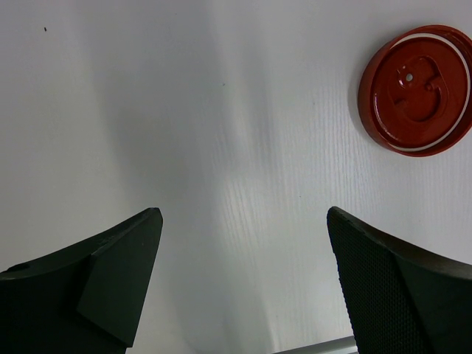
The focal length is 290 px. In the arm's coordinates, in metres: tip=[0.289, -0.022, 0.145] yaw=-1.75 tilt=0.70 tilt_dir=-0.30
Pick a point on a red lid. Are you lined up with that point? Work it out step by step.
Red lid: at (415, 106)
Where the gripper would land if it went straight down: (229, 174)
Error right in the picture ≈ 0.182 m
Error up in the picture ≈ 0.063 m
Picture right, in the arm's axes = (cos(yaw), sin(yaw)) = (cos(-1.75), sin(-1.75)) = (-0.178, -0.984)
Picture up, in the arm's axes = (-sin(yaw), cos(yaw)) = (0.984, -0.178)
Move = error right * picture right + error up * picture up = 0.182 * (-0.178, -0.984) + 0.063 * (0.984, -0.178) = (0.030, -0.190) m
Target = tip + move = (0.289, -0.022) + (0.030, -0.190) = (0.319, -0.212) m
Length of the move = sqrt(0.030^2 + (-0.190)^2) = 0.192 m
Lined up (within 0.02 m)? 0.192 >= 0.02, so no
